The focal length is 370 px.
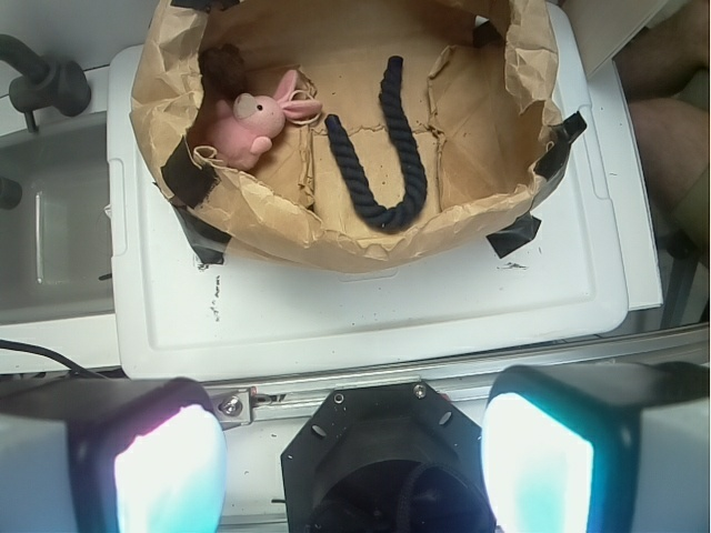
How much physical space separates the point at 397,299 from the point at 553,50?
19.0cm

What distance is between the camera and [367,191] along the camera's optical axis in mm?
283

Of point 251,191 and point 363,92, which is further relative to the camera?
point 363,92

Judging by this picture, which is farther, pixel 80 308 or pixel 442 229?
pixel 80 308

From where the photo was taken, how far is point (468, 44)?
29.8cm

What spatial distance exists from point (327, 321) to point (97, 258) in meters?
0.205

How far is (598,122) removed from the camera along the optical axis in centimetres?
29.7

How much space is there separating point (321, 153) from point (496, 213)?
6.77 inches

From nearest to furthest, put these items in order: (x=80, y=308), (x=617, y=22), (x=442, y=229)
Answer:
(x=442, y=229)
(x=617, y=22)
(x=80, y=308)

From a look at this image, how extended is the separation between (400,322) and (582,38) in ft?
0.946

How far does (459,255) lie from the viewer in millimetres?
287

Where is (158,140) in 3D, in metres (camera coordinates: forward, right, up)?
(0.183, -0.092, 0.067)

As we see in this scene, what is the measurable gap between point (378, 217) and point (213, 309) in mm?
148

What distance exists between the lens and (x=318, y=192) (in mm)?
296

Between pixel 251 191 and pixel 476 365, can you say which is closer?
pixel 251 191

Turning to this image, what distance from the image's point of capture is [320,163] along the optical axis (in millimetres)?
298

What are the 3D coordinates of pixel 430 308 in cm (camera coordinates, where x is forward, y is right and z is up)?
(28.5, 7.2, -2.8)

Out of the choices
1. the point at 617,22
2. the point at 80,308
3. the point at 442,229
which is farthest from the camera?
the point at 80,308

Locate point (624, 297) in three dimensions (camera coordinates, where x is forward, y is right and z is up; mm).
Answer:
(281, 232, -20)

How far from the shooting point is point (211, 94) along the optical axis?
28.7 centimetres

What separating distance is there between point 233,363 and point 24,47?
12.35 inches

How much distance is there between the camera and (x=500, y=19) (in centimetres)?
23.7

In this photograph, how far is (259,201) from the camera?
0.172 metres
